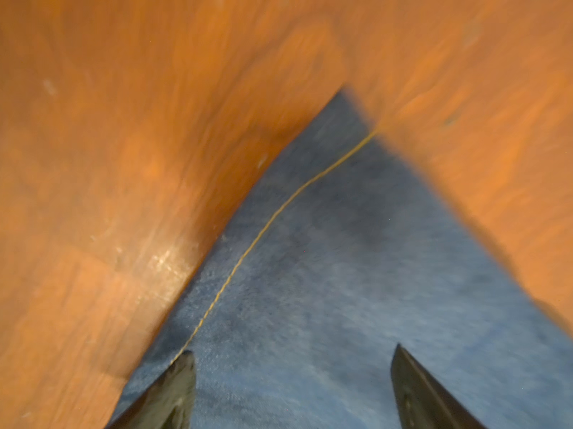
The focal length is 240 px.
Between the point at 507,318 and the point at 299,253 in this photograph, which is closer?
the point at 299,253

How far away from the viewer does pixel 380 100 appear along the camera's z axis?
3.60 inches

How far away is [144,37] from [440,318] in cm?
17.4

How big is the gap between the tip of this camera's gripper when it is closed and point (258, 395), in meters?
0.056

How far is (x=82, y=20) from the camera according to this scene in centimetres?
7.4

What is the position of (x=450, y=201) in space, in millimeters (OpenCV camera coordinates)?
(76, -6, 109)

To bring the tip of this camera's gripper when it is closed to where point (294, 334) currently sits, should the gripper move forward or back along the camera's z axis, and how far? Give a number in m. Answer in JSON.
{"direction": "forward", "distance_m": 0.028}

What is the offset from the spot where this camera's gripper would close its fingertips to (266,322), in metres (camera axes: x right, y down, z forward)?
(-0.012, -0.005, 0.023)

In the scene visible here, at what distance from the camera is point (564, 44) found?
9.4cm

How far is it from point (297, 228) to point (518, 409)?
0.724 feet

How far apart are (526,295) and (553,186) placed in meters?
0.061

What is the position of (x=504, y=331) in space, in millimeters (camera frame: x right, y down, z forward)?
(133, 67, 139)

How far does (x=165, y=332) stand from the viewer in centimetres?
11.1

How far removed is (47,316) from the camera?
102 mm

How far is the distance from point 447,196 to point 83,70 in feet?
0.474

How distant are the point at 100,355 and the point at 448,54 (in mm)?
188

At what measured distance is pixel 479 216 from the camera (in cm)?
11.3

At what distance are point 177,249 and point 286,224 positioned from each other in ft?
0.149

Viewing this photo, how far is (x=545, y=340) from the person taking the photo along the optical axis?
147mm

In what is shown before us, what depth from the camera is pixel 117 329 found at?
0.108 meters

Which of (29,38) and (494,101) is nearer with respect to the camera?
(29,38)

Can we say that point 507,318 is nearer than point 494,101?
No

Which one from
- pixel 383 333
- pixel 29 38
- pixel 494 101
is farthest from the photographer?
pixel 383 333

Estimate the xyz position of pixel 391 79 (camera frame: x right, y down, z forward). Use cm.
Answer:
(3.9, -4.7, 9.0)

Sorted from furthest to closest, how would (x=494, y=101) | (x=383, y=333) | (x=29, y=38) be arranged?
(x=383, y=333)
(x=494, y=101)
(x=29, y=38)

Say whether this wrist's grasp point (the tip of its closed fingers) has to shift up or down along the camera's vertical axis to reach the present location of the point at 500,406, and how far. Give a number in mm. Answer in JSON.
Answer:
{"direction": "down", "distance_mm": 75}

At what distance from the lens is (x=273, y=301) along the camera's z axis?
11.2 cm
